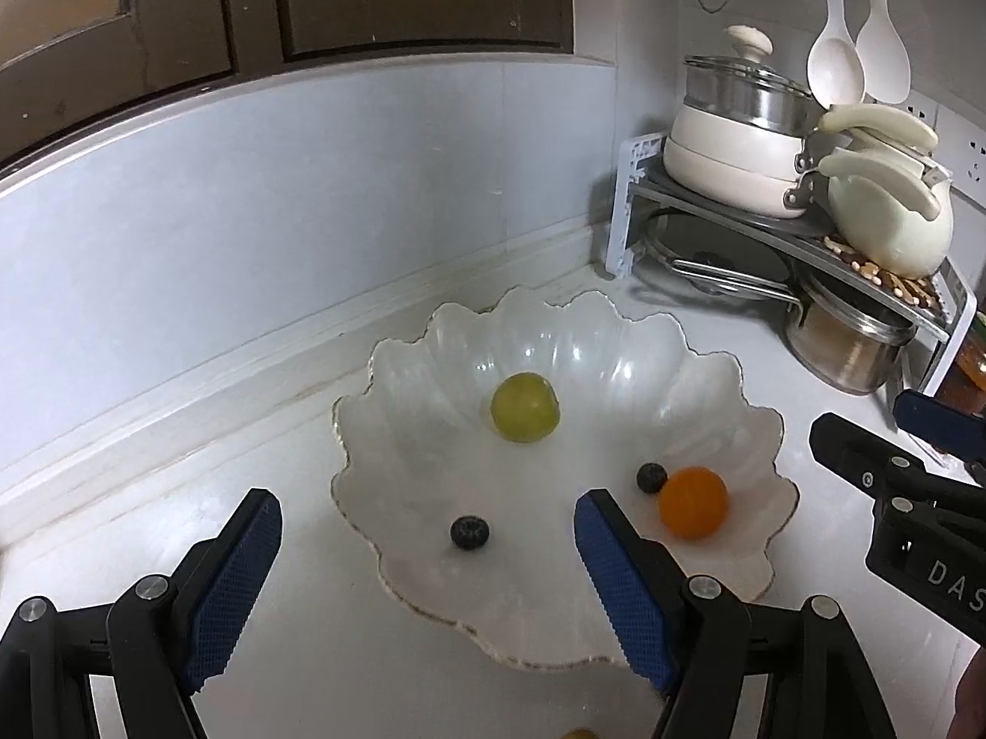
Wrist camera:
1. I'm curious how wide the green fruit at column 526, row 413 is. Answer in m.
About 0.045 m, judging by the image.
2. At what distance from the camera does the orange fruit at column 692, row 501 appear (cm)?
23.1 cm or so.
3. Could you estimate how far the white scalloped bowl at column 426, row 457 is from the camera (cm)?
30.6 cm.
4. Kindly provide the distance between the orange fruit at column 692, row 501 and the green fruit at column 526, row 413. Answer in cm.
Somewhere around 12.2 cm.
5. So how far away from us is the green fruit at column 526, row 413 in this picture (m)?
0.297 m.
